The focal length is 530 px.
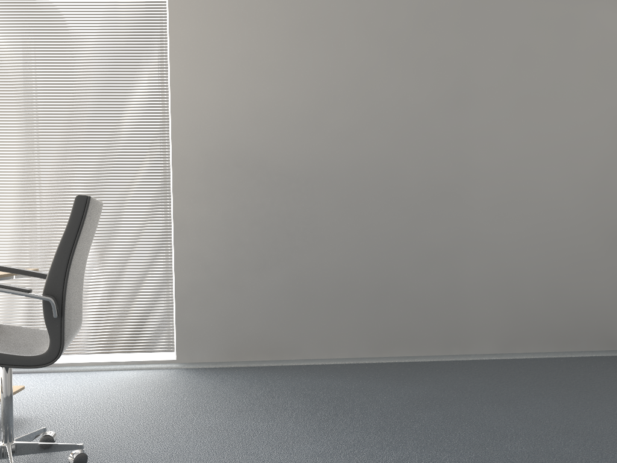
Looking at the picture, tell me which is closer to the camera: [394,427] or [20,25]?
[394,427]

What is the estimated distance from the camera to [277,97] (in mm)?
3543

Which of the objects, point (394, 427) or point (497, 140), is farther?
point (497, 140)

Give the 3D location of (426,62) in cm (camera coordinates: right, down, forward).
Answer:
(79, -113, 358)

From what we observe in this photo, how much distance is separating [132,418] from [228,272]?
1.18 m

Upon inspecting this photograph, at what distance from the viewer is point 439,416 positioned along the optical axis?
2542 millimetres

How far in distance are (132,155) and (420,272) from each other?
2.09 m

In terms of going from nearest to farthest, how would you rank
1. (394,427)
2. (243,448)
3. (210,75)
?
(243,448), (394,427), (210,75)

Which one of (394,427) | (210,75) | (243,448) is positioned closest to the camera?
(243,448)

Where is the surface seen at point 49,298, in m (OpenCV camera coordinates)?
(-0.87, 0.23, 1.80)

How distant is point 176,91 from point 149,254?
43.0 inches

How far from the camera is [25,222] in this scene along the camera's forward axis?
11.7 feet

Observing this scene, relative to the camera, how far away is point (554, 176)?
11.9ft

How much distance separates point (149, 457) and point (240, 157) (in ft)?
6.49

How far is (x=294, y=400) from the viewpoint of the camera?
9.29ft

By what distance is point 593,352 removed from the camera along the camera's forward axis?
3620 millimetres

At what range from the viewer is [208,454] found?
2175mm

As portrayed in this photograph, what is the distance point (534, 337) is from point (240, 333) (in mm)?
1988

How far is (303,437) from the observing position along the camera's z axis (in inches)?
91.4

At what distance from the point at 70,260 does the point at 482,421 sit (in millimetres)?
1911

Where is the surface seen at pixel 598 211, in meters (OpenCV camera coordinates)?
(1.97, -0.13, 3.63)

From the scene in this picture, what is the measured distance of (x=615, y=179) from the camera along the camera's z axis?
3.63 metres
